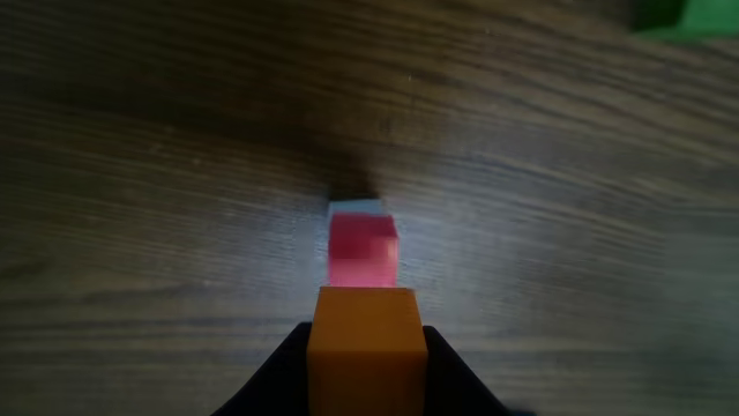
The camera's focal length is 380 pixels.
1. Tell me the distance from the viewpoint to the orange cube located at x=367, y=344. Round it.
0.08 meters
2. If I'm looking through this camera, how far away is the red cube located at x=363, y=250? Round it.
0.14 meters
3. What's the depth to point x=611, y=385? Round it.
0.22 meters
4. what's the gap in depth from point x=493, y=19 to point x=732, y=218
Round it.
0.03 meters
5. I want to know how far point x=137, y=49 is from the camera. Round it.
0.16 meters
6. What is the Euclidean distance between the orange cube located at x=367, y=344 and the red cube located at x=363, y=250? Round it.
0.06 meters
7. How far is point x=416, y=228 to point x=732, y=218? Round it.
0.17 meters
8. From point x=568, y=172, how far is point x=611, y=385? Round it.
0.14 meters
